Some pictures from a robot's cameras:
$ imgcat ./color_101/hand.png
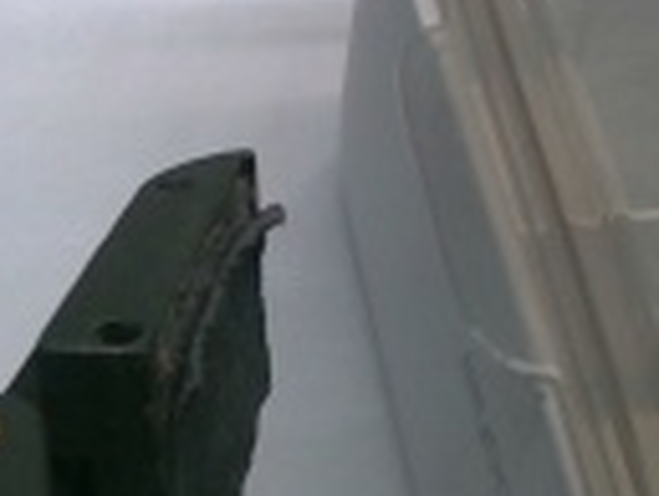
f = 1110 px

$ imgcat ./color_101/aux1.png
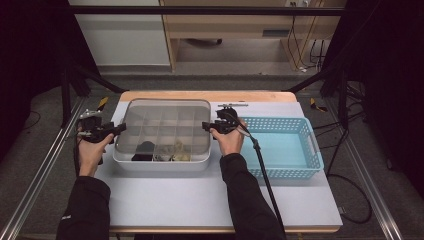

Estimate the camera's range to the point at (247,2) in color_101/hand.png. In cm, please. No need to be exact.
About 24 cm.
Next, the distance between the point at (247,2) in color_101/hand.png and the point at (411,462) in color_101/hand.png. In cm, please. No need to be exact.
About 11 cm.
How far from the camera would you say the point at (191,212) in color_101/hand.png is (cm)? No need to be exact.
About 9 cm.
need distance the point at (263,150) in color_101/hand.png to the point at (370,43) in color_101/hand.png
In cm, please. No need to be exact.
About 5 cm.
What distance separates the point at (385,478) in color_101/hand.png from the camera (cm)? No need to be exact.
About 19 cm.
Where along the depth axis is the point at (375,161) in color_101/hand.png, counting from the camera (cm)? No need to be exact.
About 18 cm.
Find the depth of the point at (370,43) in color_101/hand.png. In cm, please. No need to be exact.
About 18 cm.
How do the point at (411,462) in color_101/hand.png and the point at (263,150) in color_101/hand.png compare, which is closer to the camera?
The point at (411,462) in color_101/hand.png.
